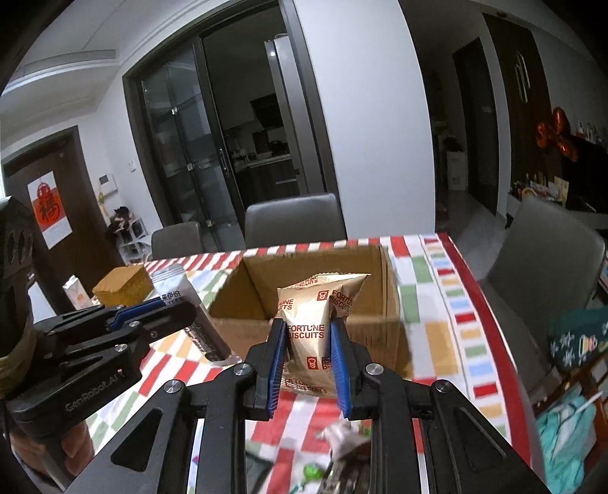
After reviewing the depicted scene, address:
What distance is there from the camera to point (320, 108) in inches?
43.55

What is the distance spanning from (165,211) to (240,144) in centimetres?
224.8

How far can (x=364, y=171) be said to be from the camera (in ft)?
4.128

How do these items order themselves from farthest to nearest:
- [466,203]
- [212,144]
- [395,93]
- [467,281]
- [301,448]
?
[466,203] → [212,144] → [395,93] → [467,281] → [301,448]

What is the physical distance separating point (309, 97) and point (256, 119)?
2555 millimetres

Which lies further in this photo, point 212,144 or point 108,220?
point 108,220

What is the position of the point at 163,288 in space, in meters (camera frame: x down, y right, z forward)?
(0.019, -0.099, 0.139)

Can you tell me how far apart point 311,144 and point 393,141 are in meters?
0.520

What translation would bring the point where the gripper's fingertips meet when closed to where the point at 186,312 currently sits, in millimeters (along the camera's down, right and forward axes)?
(-1, -85, 14)

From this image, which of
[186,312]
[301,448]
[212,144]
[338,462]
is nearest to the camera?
[186,312]

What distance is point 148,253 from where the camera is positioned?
5.967ft

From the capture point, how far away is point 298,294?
0.124 meters

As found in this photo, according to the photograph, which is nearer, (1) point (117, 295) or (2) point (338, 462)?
(2) point (338, 462)

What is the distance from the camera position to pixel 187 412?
0.182ft

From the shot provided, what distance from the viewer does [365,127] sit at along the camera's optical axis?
111.8cm

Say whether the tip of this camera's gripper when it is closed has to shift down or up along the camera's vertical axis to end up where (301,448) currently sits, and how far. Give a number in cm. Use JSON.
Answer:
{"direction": "down", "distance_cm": 20.6}

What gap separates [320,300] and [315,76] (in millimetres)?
1366

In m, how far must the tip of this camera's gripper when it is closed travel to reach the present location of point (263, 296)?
0.304

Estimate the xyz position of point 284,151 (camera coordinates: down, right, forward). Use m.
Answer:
(-1.737, -0.356, 3.389)

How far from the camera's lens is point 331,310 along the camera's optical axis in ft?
0.372

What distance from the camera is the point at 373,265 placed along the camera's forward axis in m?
0.346

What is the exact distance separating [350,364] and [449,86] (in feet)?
12.456

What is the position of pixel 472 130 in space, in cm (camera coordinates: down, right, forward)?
(-174.2, 219.2, 215.9)

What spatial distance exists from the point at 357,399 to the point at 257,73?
3915 mm

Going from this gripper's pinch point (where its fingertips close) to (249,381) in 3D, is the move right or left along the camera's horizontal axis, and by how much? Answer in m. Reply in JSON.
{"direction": "left", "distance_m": 0.020}

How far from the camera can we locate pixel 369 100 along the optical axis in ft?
3.362

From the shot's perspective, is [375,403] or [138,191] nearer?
[375,403]
